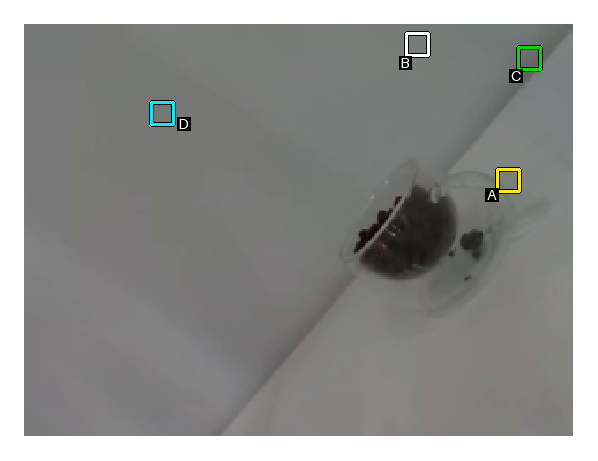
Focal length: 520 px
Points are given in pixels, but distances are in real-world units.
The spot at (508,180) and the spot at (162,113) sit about 13.4 inches from each other.
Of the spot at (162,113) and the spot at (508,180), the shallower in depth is the spot at (508,180).
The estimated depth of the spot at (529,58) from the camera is 18.8 inches.
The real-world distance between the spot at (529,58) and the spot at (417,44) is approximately 4.0 inches.
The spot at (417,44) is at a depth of 19.0 inches.
